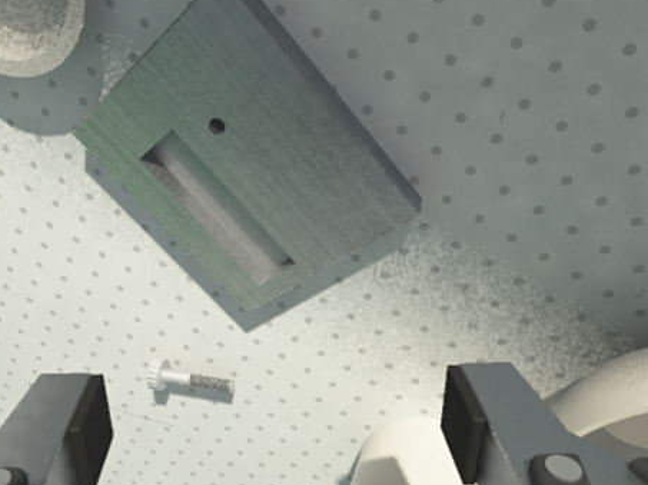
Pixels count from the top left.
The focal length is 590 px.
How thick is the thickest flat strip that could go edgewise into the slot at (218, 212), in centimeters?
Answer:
1.6cm
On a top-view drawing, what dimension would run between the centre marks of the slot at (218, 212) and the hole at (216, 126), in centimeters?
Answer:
2.6cm
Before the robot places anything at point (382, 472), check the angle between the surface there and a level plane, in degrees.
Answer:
84 deg
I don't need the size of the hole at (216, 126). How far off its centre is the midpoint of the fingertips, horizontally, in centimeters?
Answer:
4.2cm
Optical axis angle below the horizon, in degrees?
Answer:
55 deg
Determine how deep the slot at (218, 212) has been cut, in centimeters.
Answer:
0.7cm
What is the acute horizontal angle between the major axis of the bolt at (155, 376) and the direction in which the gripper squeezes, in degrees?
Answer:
2 deg
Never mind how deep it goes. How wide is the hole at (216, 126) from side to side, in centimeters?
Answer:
0.5cm
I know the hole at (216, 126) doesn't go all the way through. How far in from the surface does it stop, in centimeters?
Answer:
0.6cm
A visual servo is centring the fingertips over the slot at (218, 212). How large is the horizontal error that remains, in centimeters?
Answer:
3.5cm
